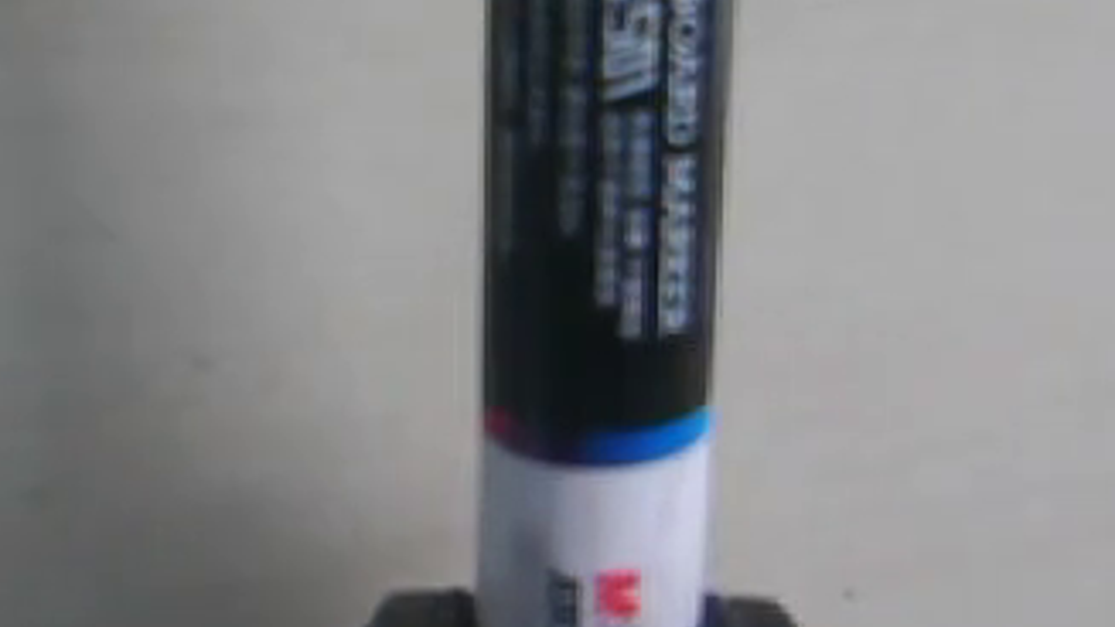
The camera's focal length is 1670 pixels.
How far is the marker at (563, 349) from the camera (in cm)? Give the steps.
True span ≈ 1.3 cm
Endpoints: (482, 348), (711, 352)
Span in pixels = √((711 - 482)² + (352 - 348)²) = 229 px
Distance from the camera = focal length · true span / span in pixels = 1670 · 1.3 / 229 = 9.5 cm
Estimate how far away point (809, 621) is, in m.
0.140
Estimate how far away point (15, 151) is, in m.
0.125
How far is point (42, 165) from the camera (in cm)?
12.5
